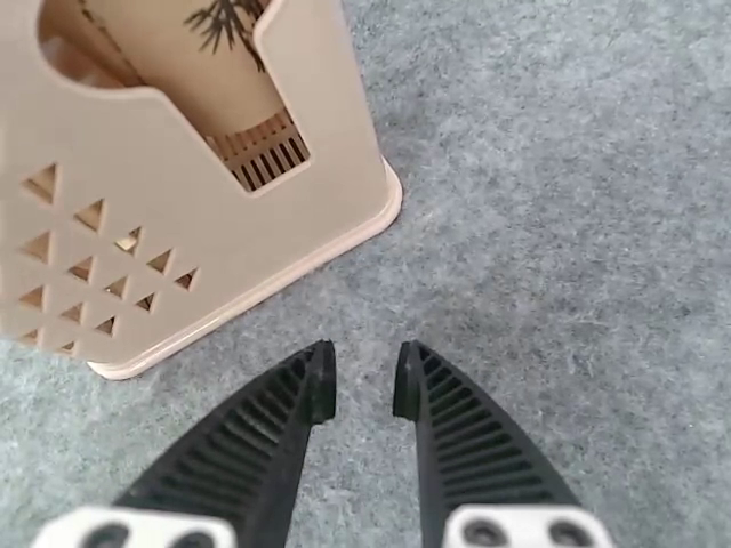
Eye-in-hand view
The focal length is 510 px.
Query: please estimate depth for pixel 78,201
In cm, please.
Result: 12.4 centimetres or so.
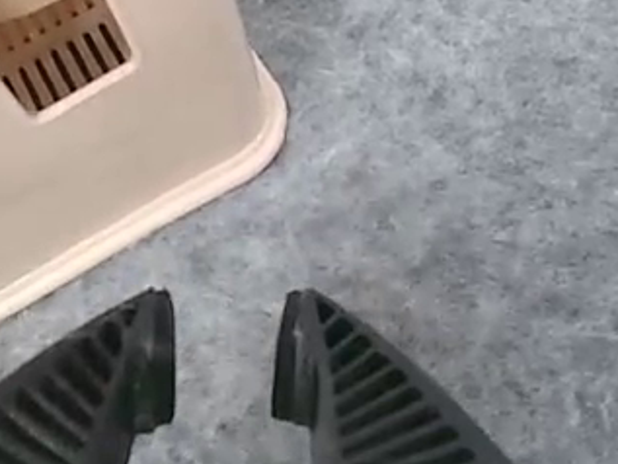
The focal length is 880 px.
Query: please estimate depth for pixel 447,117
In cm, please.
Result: 20.6 centimetres or so.
